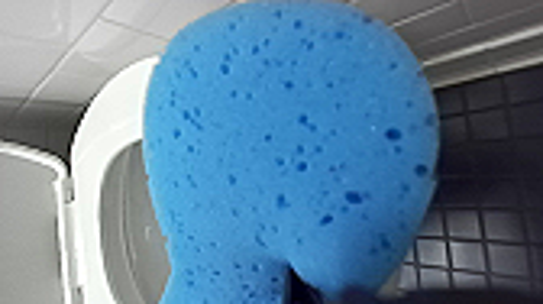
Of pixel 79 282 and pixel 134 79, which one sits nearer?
pixel 134 79

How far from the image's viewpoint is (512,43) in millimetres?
380

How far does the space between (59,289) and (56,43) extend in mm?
359

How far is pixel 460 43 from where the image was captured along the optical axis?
37.1 cm

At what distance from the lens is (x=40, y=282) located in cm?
41.7

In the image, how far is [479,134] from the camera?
46.0cm

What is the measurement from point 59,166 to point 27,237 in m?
0.11

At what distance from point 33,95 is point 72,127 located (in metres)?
0.27

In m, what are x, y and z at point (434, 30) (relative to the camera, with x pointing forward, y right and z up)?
(0.332, 0.202, 0.147)

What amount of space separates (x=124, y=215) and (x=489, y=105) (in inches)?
24.17

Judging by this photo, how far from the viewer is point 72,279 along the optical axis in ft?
1.38

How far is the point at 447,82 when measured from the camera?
0.49 m

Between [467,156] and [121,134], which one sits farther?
[467,156]

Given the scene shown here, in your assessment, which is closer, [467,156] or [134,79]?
[134,79]

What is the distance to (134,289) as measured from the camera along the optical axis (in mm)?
419

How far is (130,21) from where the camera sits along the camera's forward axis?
0.865 ft

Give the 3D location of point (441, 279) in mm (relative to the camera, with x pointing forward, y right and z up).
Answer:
(489, 309, -218)

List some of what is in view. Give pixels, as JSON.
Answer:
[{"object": "sponge", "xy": [295, 140]}]
